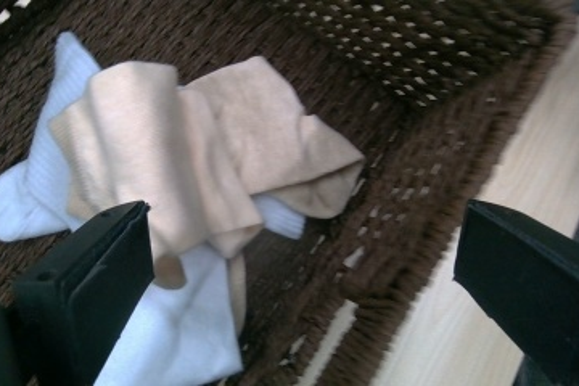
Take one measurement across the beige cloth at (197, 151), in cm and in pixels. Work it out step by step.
Physical span ≈ 14.3 cm
Edges: (70, 210), (301, 105)
Apparent span = √((301 − 70)² + (210 − 105)²) = 254 px
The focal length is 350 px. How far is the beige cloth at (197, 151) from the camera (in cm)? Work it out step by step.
Depth = focal length × physical span ÷ apparent span = 350 × 14.3 ÷ 254 = 19.7 cm
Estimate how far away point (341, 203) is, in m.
0.222
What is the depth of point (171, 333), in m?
0.184
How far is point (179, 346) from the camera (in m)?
0.183
